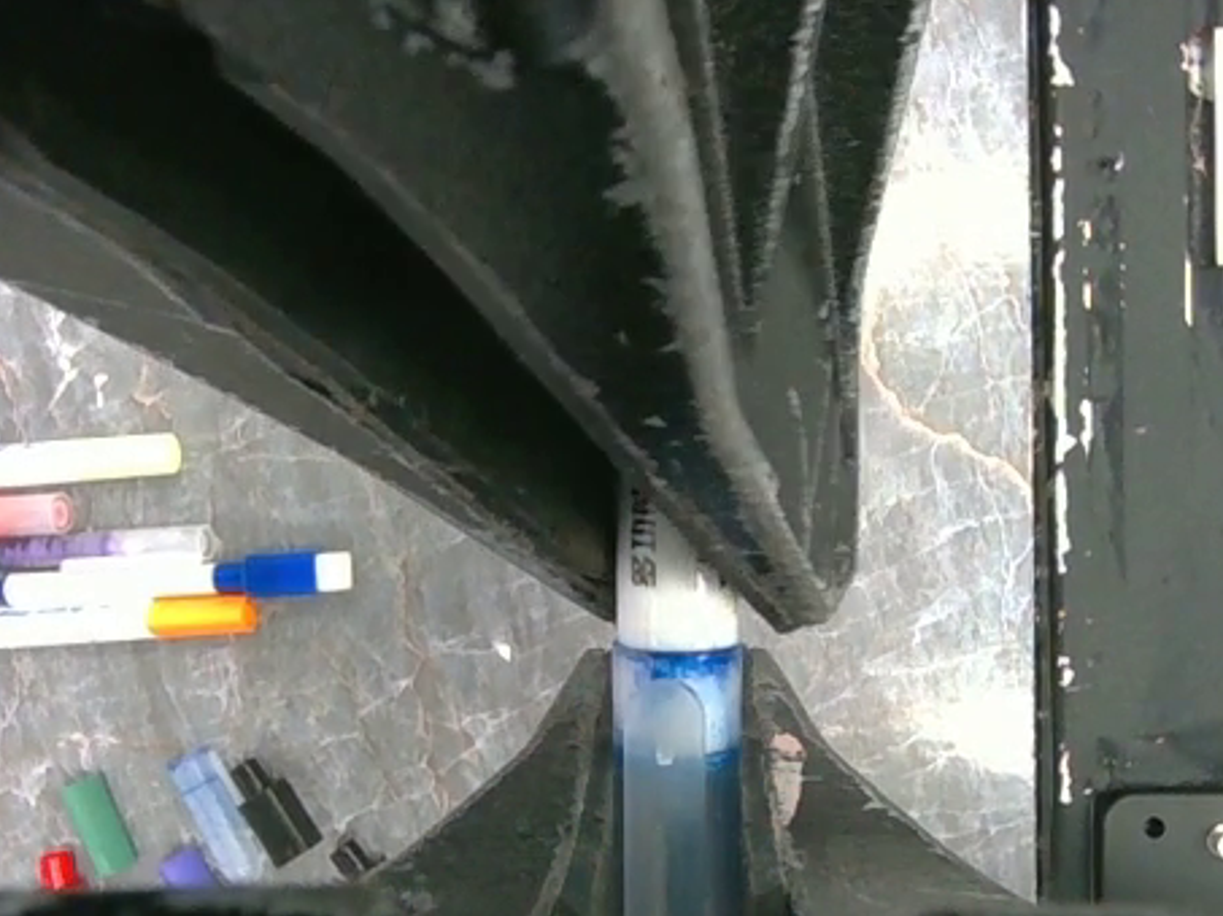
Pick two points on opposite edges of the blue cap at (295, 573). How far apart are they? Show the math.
Physical span: about 4.2 cm
Endpoints: (214, 580), (348, 570)
Span in the image = sqrt((348 - 214)^2 + (580 - 570)^2) = 134 px
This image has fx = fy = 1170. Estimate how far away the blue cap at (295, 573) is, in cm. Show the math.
Depth = focal length * physical span / span in the image = 1170 * 4.2 / 134 = 36.7 cm
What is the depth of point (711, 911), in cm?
10.4
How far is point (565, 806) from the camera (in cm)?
9.3
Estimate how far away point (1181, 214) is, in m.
0.344
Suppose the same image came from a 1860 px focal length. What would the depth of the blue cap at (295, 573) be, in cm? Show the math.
Depth = focal length * physical span / span in the image = 1860 * 4.2 / 134 = 58.3 cm
